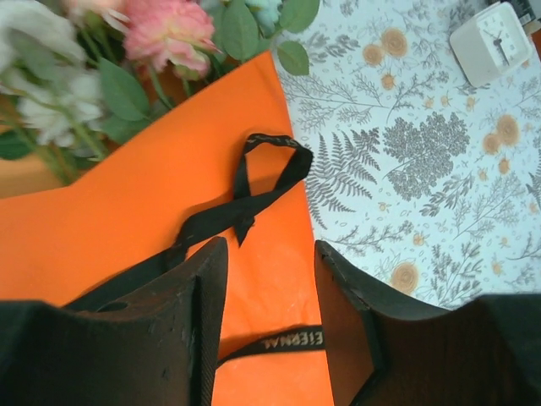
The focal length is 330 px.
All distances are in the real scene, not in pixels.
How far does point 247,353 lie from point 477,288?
0.34 m

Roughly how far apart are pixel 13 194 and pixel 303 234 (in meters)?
0.27

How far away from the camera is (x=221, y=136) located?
30.1 centimetres

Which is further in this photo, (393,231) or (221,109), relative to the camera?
(393,231)

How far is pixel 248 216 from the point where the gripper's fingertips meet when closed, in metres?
0.16

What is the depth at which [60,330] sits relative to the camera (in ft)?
0.13

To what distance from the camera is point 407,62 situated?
0.43 m

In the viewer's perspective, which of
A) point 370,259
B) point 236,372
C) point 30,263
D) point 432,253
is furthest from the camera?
point 432,253

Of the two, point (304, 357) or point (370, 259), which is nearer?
point (304, 357)

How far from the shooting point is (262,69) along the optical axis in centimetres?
32.7

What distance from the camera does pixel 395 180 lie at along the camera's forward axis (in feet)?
1.36

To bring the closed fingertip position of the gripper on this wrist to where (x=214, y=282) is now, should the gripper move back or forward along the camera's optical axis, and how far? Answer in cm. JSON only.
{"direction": "back", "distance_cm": 3.3}

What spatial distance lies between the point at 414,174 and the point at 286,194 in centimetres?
19.4

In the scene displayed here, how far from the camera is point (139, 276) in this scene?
11.21 inches

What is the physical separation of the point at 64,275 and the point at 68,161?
99mm

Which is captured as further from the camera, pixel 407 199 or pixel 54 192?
pixel 407 199

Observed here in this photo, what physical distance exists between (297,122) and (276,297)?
0.640ft

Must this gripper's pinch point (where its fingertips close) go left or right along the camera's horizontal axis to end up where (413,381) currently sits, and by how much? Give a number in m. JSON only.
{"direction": "right", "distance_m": 0.022}

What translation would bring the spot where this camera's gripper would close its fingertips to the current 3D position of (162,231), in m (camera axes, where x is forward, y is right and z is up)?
(0.136, -0.091, -0.005)

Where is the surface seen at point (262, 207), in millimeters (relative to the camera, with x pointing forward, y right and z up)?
(310, -4, -4)

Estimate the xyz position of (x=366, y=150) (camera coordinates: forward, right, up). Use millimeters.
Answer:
(405, 122, 65)

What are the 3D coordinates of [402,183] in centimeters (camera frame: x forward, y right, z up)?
(41.9, 17.2, 2.5)

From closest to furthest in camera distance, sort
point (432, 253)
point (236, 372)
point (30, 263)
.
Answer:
point (30, 263) → point (236, 372) → point (432, 253)

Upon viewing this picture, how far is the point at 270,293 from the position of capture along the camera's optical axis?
321 mm

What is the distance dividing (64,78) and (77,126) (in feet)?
0.12

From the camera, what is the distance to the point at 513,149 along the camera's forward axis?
484mm

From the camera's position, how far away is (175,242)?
0.29 m
